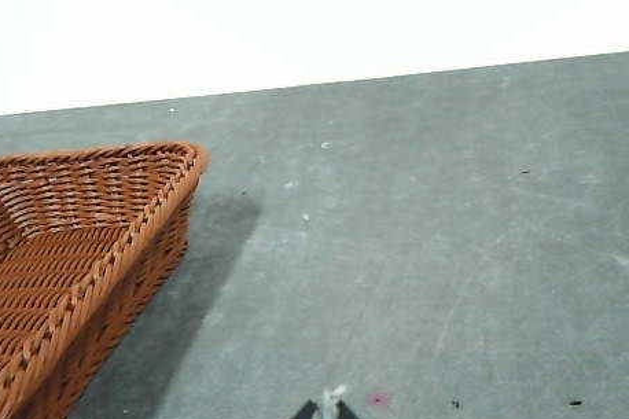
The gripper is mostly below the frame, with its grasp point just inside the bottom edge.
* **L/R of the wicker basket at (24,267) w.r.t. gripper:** Left
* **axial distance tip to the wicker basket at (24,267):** 30.0 centimeters
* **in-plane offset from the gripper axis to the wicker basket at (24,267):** 21.6 centimeters left, 6.9 centimeters down
